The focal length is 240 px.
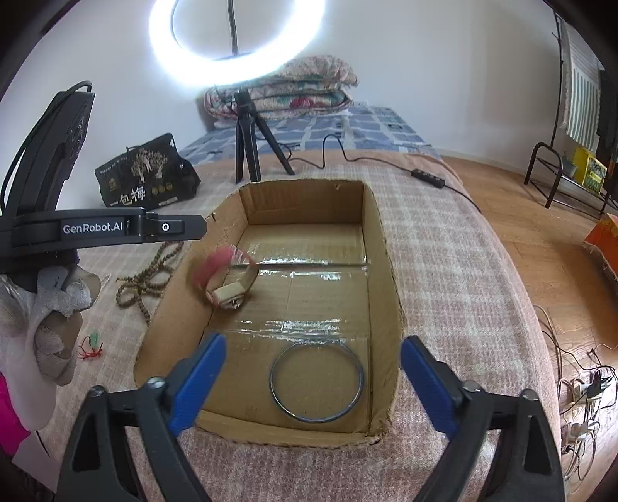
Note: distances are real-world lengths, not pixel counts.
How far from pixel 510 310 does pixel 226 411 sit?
0.295 metres

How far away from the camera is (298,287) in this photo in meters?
0.237

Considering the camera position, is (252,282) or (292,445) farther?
(252,282)

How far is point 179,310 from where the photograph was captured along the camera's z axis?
181mm

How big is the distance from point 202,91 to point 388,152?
1087 mm

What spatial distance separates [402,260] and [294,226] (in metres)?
0.143

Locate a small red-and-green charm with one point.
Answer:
(91, 346)

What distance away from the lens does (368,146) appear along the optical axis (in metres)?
0.586

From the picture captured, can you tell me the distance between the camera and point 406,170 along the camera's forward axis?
43.0 centimetres

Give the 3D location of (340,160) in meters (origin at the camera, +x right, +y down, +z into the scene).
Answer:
(0.065, -0.236, 0.480)

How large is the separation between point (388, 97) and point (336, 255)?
5.065ft

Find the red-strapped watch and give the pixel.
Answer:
(228,282)

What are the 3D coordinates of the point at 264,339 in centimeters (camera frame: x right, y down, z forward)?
(-4.1, 6.2, 19.9)

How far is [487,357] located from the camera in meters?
0.164

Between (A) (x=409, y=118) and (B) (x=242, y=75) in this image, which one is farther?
(A) (x=409, y=118)

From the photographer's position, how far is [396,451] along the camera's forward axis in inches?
4.88

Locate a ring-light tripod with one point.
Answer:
[248, 142]

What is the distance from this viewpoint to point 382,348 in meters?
0.159

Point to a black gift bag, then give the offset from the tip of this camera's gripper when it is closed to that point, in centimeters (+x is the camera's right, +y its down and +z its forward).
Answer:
[146, 173], offset (-33.5, -23.0, 24.2)

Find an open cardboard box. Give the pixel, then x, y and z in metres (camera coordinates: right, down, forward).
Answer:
(381, 239), at (0.061, -0.025, 0.201)

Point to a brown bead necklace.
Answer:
[150,278]

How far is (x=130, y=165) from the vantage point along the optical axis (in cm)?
35.0

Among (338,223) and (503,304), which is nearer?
(503,304)
